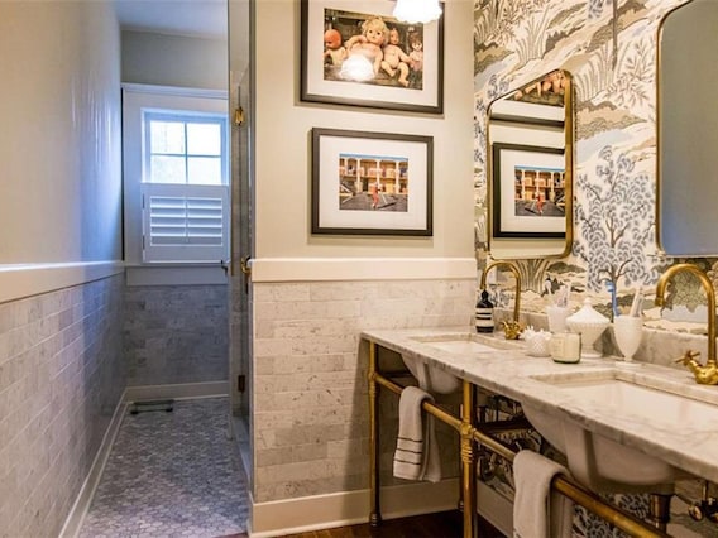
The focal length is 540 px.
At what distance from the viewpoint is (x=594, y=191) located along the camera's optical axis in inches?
70.4

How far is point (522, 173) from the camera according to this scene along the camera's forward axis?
2.12m

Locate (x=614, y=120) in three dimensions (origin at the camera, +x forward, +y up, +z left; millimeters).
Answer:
(1686, 465, -801)

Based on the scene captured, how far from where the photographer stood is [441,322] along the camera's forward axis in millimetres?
2460

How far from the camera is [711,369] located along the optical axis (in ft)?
4.23

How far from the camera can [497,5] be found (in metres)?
2.30

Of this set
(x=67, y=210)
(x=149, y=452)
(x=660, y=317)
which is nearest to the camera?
(x=660, y=317)

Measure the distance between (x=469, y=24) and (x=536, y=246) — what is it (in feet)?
3.71

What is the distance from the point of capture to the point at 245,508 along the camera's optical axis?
8.12 feet

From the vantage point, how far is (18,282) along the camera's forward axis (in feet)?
4.89

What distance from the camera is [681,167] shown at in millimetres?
1448

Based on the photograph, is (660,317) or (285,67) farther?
(285,67)

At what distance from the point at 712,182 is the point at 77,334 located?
7.87 feet

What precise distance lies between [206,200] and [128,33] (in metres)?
1.46

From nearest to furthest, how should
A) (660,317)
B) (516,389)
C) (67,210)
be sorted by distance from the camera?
(516,389)
(660,317)
(67,210)

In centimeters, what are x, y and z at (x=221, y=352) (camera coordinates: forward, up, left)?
(453, -70, 115)

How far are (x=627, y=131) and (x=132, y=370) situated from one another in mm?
3959

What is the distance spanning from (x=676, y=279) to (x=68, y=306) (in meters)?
2.16

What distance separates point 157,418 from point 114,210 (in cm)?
152

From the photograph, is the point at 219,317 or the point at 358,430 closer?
the point at 358,430

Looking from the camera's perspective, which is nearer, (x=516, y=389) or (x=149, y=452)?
(x=516, y=389)

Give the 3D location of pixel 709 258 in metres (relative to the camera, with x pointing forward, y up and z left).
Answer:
(1.39, 0.03, -0.90)

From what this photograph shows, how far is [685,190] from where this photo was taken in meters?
1.44
